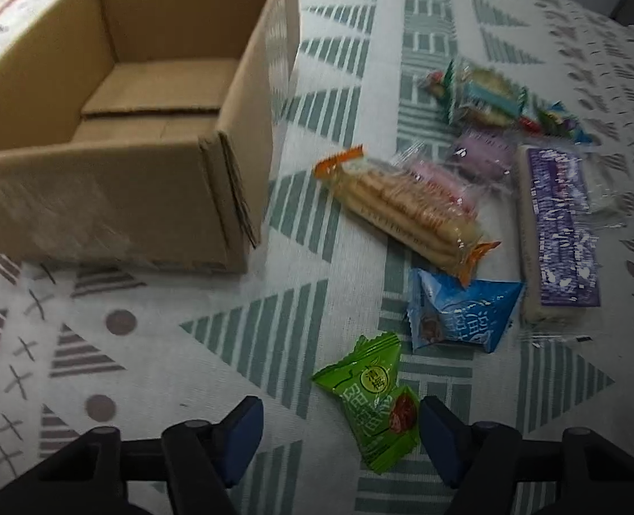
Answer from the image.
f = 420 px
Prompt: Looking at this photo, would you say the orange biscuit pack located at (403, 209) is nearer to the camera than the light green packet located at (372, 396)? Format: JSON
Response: {"value": false}

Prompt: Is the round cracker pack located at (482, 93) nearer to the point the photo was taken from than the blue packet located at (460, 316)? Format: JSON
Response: {"value": false}

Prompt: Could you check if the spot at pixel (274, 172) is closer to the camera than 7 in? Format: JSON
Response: {"value": false}

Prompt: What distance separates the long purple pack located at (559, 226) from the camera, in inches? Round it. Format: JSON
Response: {"value_in": 8}

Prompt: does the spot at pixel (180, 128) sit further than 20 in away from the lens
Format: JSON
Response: {"value": false}

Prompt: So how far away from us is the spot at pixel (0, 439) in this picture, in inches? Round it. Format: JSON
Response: {"value_in": 7}

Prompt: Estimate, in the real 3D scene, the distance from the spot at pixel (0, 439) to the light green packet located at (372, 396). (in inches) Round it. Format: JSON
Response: {"value_in": 8}

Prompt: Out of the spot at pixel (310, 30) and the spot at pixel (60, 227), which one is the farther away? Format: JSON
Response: {"value": "spot at pixel (310, 30)"}

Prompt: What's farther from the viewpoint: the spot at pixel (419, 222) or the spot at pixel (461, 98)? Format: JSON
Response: {"value": "spot at pixel (461, 98)"}

